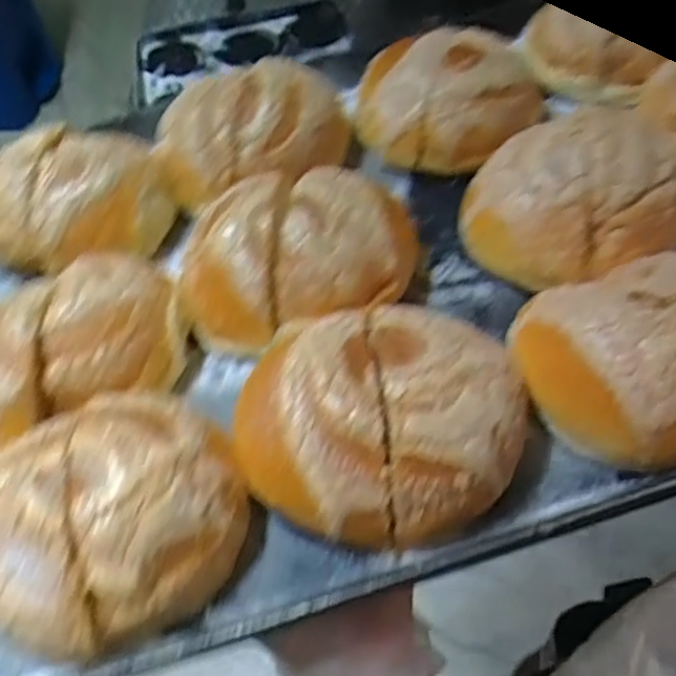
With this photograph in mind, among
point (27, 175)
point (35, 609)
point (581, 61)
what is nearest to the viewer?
point (35, 609)

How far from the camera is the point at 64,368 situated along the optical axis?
1.179 ft

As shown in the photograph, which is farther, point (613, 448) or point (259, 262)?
point (259, 262)

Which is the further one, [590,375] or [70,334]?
[70,334]

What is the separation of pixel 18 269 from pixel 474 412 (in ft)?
1.079

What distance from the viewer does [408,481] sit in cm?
30.3

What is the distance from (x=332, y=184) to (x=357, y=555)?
209 mm

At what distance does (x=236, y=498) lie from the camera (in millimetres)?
332

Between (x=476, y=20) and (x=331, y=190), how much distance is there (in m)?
0.191

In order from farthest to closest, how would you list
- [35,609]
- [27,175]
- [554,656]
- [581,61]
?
[554,656] > [581,61] > [27,175] > [35,609]

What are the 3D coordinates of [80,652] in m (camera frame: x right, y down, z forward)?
(-0.112, 0.136, 0.296)

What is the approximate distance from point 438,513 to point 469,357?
0.074 m

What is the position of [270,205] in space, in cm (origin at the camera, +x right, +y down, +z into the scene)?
(-4.0, -7.8, 40.1)

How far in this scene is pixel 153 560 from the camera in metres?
0.299

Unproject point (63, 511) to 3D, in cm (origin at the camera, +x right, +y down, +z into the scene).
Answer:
(-11.9, 7.6, 29.7)

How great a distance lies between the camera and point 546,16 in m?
0.508

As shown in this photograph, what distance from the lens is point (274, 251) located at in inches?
15.17

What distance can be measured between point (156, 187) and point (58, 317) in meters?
0.130

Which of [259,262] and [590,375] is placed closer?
[590,375]

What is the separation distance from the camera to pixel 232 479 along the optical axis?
0.333m

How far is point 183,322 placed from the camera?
1.331 ft

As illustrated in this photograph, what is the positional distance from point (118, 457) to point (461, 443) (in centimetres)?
15.5

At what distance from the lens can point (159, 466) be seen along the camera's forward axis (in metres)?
0.310
